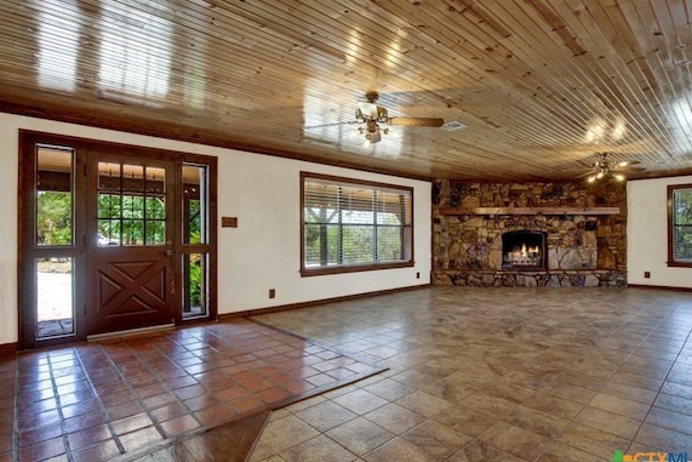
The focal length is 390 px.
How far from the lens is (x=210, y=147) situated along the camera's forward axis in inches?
201

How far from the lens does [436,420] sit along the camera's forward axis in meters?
2.49

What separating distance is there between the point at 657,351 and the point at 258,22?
15.3ft

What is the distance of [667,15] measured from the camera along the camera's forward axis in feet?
7.58

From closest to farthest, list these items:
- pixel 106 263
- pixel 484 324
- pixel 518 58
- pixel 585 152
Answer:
pixel 518 58
pixel 106 263
pixel 484 324
pixel 585 152

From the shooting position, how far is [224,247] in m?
5.25

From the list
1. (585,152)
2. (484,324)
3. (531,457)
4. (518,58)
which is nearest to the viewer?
(531,457)

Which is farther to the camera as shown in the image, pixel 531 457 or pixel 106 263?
pixel 106 263

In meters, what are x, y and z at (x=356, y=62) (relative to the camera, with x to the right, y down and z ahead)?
(0.08, -1.25, 2.88)

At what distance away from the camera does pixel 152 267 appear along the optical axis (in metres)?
4.66

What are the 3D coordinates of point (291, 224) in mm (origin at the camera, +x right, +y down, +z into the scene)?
(-855, -95, 6031)

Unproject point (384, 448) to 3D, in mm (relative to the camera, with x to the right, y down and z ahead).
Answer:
(211, 1196, 2169)

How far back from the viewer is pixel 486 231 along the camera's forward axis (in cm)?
875

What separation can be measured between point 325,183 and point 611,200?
21.2 feet

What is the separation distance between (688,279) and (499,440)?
27.1 feet

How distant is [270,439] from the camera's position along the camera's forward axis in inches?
88.4

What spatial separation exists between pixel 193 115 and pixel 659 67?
13.7ft

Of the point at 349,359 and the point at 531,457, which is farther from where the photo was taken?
the point at 349,359

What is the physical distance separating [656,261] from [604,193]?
5.60ft

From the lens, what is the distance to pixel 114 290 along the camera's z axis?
14.4 feet

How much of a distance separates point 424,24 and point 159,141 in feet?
11.8

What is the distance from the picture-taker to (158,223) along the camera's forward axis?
4722 millimetres

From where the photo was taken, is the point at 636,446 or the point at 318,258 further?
the point at 318,258
